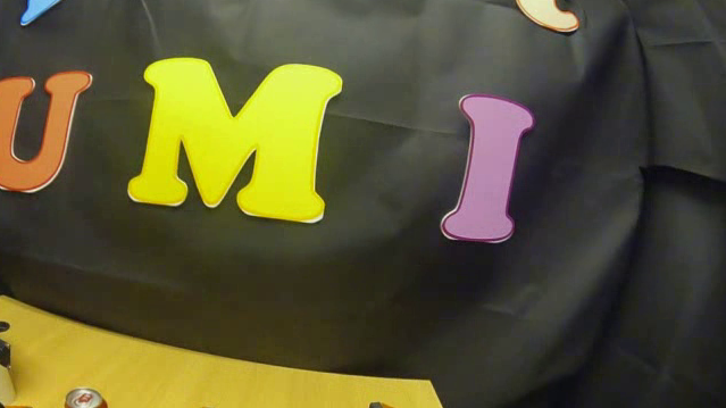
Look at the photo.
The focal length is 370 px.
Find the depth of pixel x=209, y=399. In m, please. 0.502 m
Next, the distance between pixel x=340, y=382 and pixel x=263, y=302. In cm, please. 25.0 cm
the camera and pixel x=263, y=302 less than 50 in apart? yes
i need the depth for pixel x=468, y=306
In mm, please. 663 mm
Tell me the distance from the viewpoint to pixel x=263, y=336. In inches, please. 25.4 in
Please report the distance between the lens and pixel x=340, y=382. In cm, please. 65.0 cm
